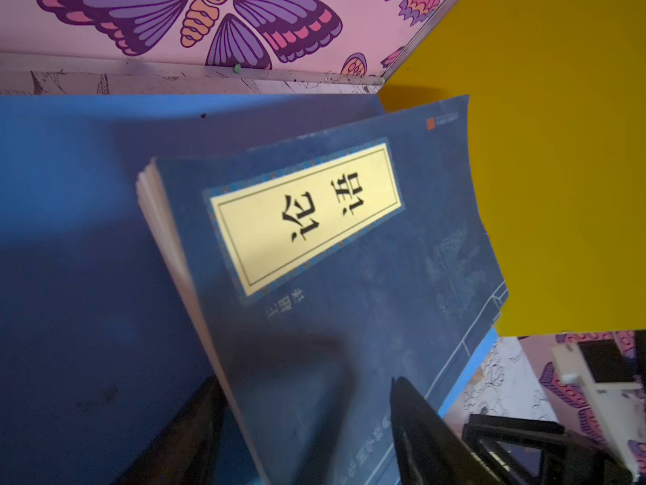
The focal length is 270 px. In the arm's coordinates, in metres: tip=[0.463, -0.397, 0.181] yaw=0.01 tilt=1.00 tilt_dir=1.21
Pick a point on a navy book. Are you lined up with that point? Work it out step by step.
Navy book: pixel (354, 293)
Where the gripper would land if lowered straight down: (304, 394)
Offset right in the picture ≈ 0.018 m
Offset up in the picture ≈ 0.034 m
Picture right, in the arm's axes = (cos(yaw), sin(yaw)) = (cos(0.01), sin(0.01)) = (1.000, 0.010)
Picture up, in the arm's axes = (-sin(yaw), cos(yaw)) = (-0.010, 1.000)
Move = offset right × picture right + offset up × picture up = 0.018 × (1.000, 0.010) + 0.034 × (-0.010, 1.000) = (0.018, 0.034) m
Target = tip + move = (0.463, -0.397) + (0.018, 0.034) = (0.481, -0.363) m
Length of the move = √(0.018² + 0.034²) = 0.038 m
Lined up (within 0.02 m)? 0.038 ≥ 0.02, so no
